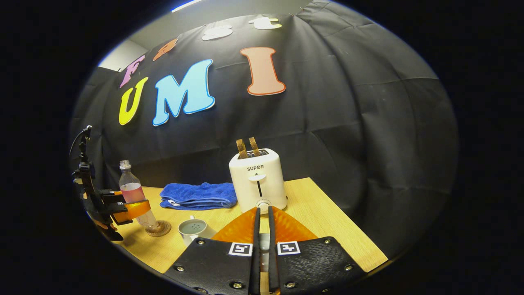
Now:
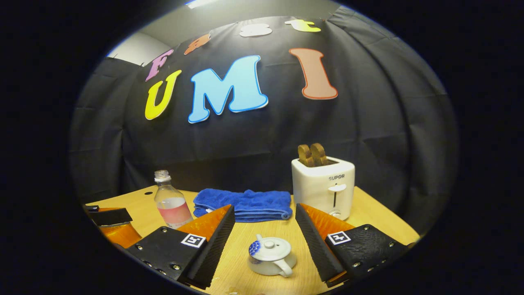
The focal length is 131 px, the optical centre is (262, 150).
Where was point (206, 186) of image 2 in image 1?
[171, 181]
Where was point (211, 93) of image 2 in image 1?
[170, 97]
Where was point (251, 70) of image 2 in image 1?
[203, 74]
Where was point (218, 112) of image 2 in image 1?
[175, 115]
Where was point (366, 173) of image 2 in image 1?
[318, 163]
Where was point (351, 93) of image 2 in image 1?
[300, 86]
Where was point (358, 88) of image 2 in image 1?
[309, 80]
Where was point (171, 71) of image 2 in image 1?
[140, 78]
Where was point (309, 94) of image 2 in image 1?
[254, 91]
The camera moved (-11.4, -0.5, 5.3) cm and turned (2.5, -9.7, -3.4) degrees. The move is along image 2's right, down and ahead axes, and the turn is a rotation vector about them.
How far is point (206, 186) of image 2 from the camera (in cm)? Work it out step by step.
Same point in image 1: (171, 181)
Lens distortion: too large to triangulate
Depth by eye ≈ 52.6 cm
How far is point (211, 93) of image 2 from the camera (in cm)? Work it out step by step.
Same point in image 1: (170, 97)
Lens distortion: too large to triangulate
Depth by eye ≈ 48.3 cm
